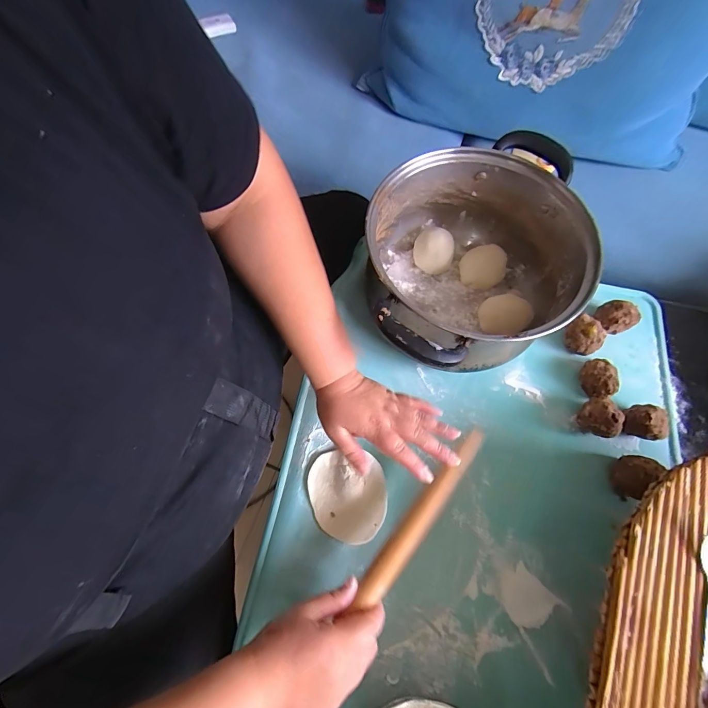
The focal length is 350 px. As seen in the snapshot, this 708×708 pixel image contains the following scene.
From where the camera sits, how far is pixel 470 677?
0.362 metres

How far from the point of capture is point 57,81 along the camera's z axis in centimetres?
13.9

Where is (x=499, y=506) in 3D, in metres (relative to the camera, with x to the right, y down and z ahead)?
(0.173, 0.182, 0.422)

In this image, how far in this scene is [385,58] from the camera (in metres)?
0.742

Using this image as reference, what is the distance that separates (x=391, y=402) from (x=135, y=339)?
26.0cm

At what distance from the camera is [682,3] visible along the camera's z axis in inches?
21.48

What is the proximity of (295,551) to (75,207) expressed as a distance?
38.0cm

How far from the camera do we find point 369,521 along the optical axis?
40.1 centimetres

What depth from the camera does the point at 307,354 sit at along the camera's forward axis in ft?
1.176

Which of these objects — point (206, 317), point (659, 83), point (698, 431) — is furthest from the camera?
point (659, 83)

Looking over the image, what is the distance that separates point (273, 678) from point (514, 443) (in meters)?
0.348

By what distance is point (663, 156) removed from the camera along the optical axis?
683 millimetres

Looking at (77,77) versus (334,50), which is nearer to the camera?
(77,77)

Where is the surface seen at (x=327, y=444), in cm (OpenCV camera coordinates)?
(-3.2, 11.1, 43.8)

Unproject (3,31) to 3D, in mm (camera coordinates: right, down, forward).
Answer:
(-123, -113, 124)

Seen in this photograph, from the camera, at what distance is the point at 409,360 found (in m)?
0.487

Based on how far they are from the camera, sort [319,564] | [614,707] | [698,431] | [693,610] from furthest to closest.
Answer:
[698,431], [319,564], [693,610], [614,707]

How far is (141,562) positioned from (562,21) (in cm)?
89.8

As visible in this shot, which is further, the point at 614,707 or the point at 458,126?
the point at 458,126

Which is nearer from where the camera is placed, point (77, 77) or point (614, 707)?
point (77, 77)

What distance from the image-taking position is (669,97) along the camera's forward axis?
604 millimetres

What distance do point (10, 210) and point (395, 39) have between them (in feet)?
2.659

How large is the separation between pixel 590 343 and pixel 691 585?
0.278 metres
